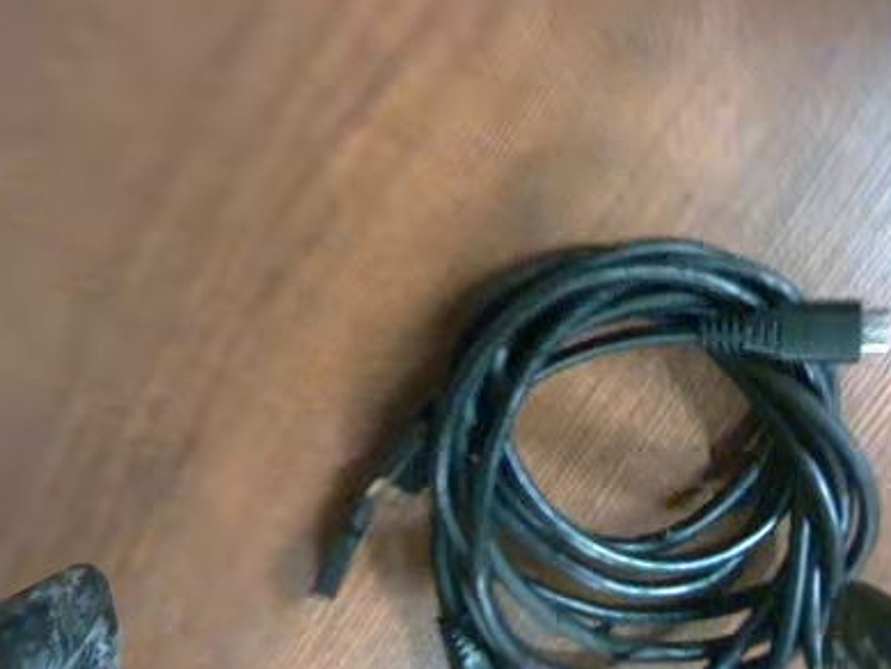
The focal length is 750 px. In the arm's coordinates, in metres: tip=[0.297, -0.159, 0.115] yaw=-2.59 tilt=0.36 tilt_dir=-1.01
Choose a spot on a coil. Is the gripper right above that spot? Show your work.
Coil: at (669, 509)
Spot straight below the gripper: (481, 447)
Gap right in the picture ≈ 0.057 m
Gap up in the picture ≈ -0.026 m
Picture right, in the arm's axes = (cos(yaw), sin(yaw)) = (cos(-2.59), sin(-2.59)) = (-0.852, -0.524)
Picture up, in the arm's axes = (-sin(yaw), cos(yaw)) = (0.524, -0.852)
Move = gap right × picture right + gap up × picture up = 0.057 × (-0.852, -0.524) + (-0.026) × (0.524, -0.852) = (-0.062, -0.008) m
Goal = tip + move = (0.297, -0.159) + (-0.062, -0.008) = (0.235, -0.167) m
Distance to move = √((-0.062)² + (-0.008)²) = 0.063 m
Lined up (within 0.02 m)? 0.063 ≥ 0.02, so no
